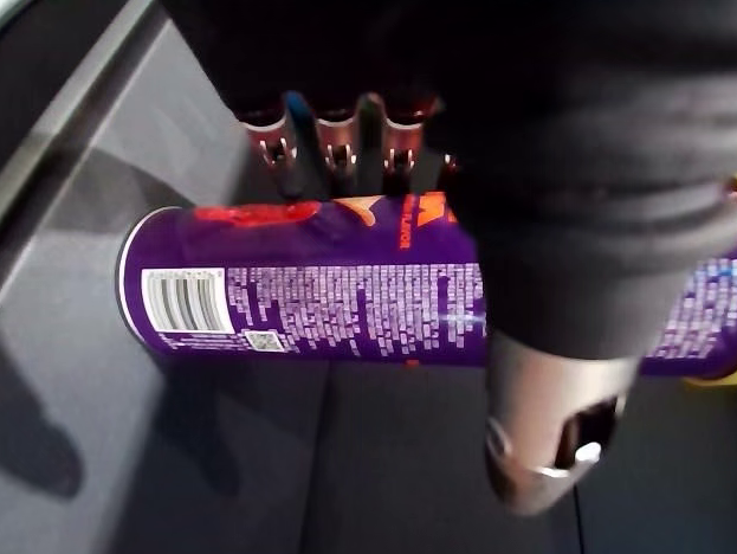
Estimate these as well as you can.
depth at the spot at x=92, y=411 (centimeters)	13
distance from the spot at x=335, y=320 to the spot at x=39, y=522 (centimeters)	11
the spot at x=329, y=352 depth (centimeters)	12
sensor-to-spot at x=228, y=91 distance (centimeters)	9
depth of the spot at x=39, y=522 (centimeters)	11
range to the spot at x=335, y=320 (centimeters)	11
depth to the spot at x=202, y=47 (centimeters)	8
